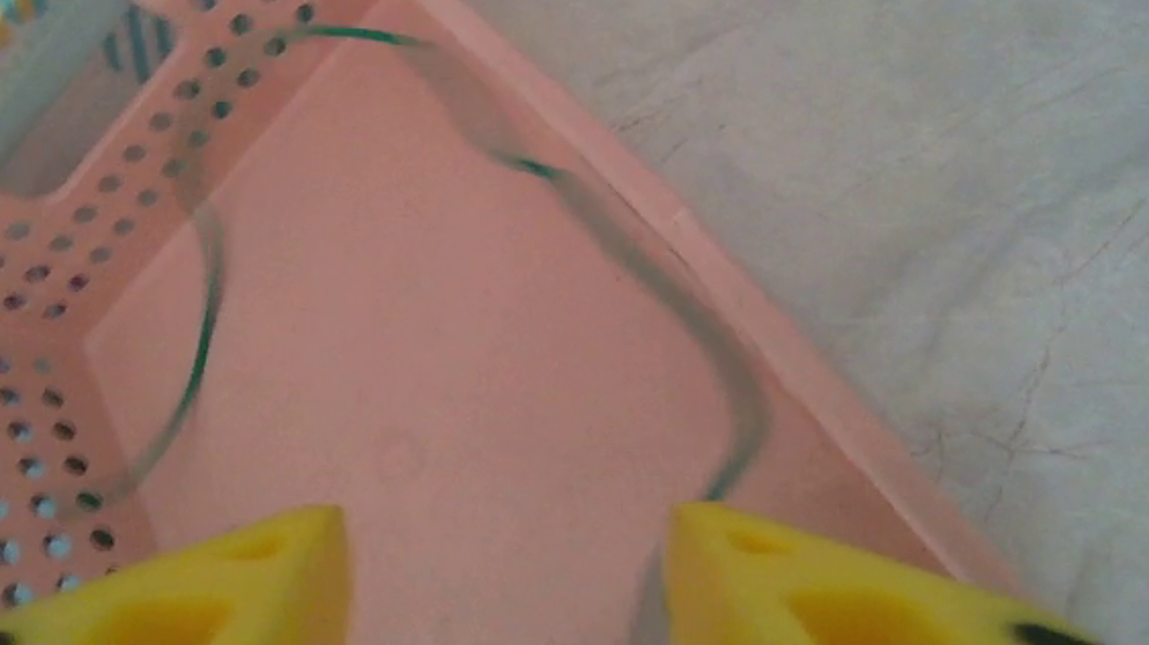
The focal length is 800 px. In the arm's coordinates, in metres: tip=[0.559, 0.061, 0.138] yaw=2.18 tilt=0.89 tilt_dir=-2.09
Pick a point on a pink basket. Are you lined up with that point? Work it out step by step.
Pink basket: pixel (435, 362)
Going straight down, the gripper lands at: (735, 524)
Error right in the image ≈ -0.081 m
Error up in the image ≈ 0.046 m
Image right, in the arm's axes = (cos(yaw), sin(yaw)) = (cos(2.18), sin(2.18)) = (-0.572, 0.820)
Image up, in the arm's axes = (-sin(yaw), cos(yaw)) = (-0.820, -0.572)
Move = error right × image right + error up × image up = -0.081 × (-0.572, 0.820) + 0.046 × (-0.820, -0.572) = (0.009, -0.093) m
Goal = tip + move = (0.559, 0.061) + (0.009, -0.093) = (0.568, -0.032) m
Length of the move = √(0.009² + (-0.093)²) = 0.093 m
Lined up (within 0.02 m)? 0.093 ≥ 0.02, so no
